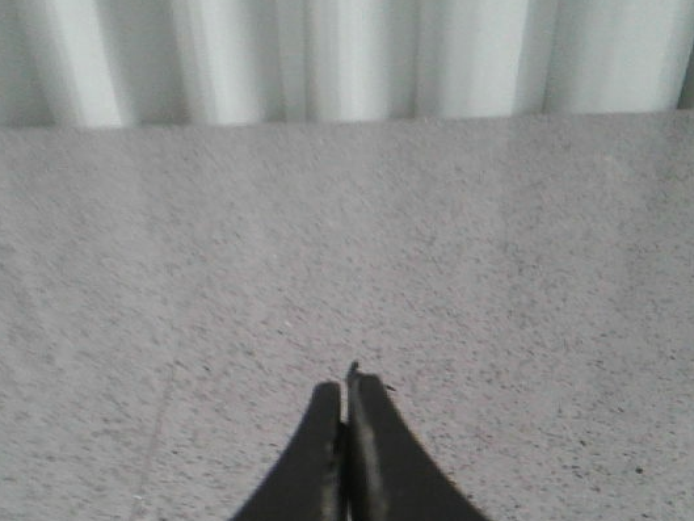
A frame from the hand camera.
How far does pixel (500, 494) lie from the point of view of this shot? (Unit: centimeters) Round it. It's roughly 30 cm from the lens.
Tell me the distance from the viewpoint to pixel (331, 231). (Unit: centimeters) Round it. Its depth is about 49 cm.
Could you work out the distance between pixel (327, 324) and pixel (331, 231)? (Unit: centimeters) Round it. My estimate is 11 cm.
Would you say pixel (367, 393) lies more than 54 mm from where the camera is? yes
